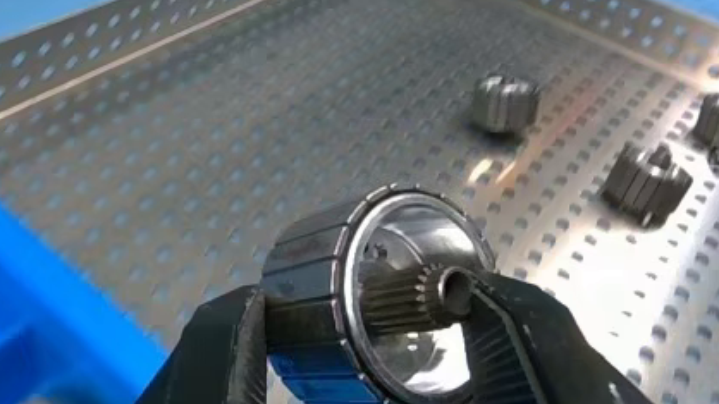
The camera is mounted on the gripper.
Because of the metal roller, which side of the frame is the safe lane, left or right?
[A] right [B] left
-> B
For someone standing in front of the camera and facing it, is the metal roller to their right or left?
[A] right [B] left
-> B
